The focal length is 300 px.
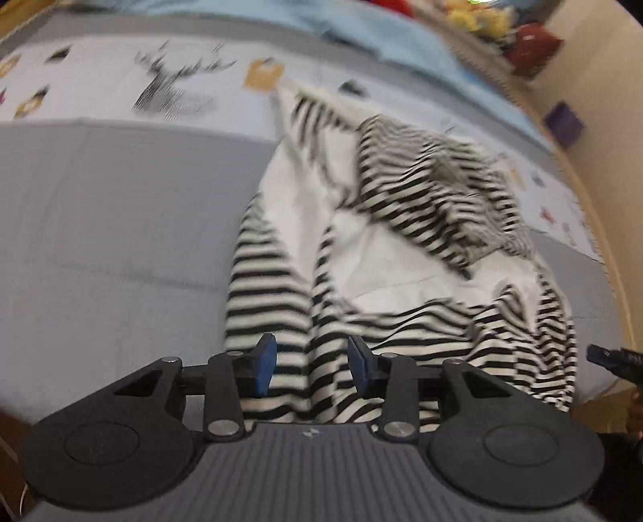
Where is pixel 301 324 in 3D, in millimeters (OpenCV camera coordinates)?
(-11, 45, 237)

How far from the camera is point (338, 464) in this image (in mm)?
49

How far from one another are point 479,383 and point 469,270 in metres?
0.322

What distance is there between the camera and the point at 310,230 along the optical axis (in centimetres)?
28.7

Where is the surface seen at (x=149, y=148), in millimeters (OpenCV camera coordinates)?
(-198, -142, 296)

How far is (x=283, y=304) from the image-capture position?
241mm

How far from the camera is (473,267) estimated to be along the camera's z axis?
365 mm

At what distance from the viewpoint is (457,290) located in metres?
0.330

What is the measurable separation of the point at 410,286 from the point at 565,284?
0.485 metres

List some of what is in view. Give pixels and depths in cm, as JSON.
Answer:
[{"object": "black-and-white striped garment", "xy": [402, 249], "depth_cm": 32.7}, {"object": "grey bed", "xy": [120, 224], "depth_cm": 25.0}]

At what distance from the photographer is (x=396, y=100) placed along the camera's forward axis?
0.540 metres

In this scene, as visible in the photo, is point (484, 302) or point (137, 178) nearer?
point (137, 178)

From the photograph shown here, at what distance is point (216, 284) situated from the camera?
26.2cm

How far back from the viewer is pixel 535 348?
0.334m

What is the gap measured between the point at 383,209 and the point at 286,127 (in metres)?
0.166

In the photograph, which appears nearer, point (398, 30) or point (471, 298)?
point (471, 298)

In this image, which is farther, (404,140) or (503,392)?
(404,140)
